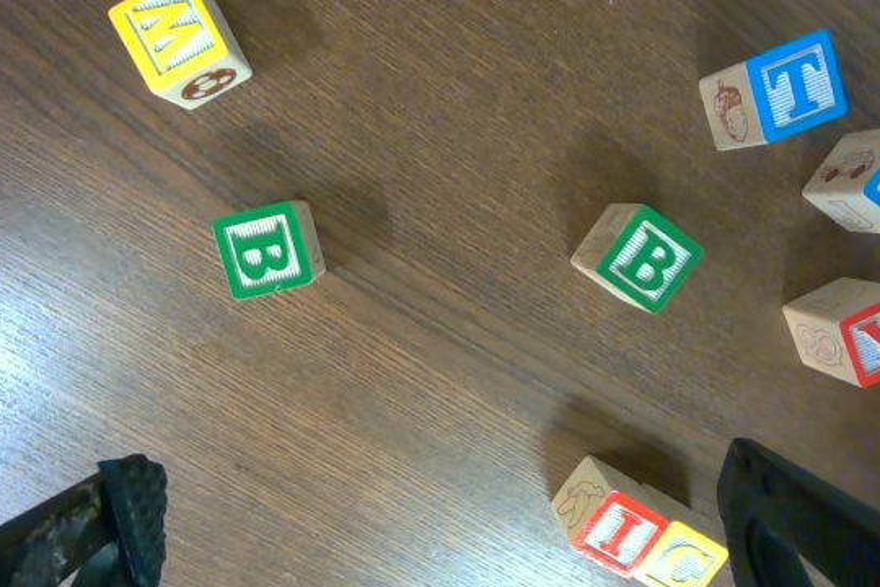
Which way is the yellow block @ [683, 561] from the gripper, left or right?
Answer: Right
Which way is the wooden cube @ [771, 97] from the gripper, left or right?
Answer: Right
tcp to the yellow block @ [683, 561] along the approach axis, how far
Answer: ~2.9 inches
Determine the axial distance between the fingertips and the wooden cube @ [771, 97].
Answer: ~4.9 inches
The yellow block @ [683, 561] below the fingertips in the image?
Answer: Yes
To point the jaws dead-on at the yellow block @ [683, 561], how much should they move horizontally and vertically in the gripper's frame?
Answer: Right 4.2 inches; down 4.7 inches
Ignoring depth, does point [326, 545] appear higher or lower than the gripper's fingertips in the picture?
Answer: Lower
